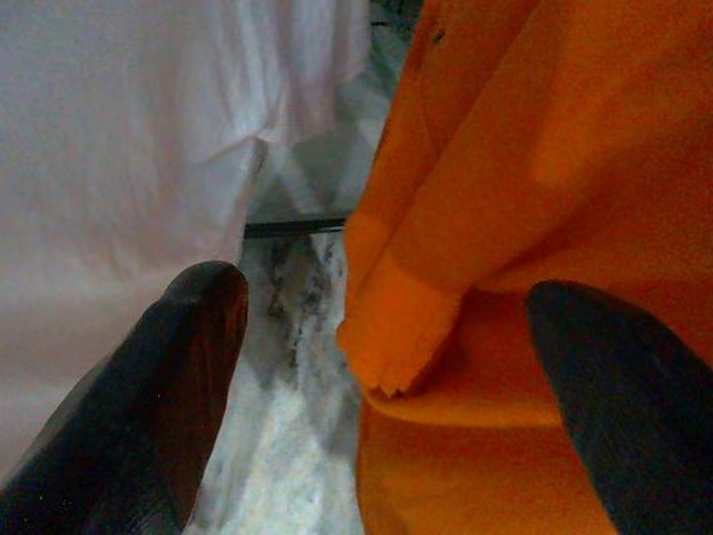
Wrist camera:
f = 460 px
Q: Which has the larger depth value, the point at x=290, y=312 or the point at x=231, y=304?
A: The point at x=290, y=312
Q: How far is the point at x=593, y=427 away from the point at x=583, y=29? (in millimetres)
A: 81mm
Q: Find the distance between the point at x=593, y=427 and the camera. (in millimetres)
A: 76mm
Q: Compute the depth of the point at x=225, y=332 in camera coordinates. (in millimetres)
A: 86mm
Q: the depth at the point at x=344, y=459? (in millimetres)
A: 635mm
Q: The point at x=232, y=492 closer than 1300mm to the lens?
A: Yes
Q: Estimate the camera's range to the point at x=583, y=29. (in millimetres)
A: 95mm
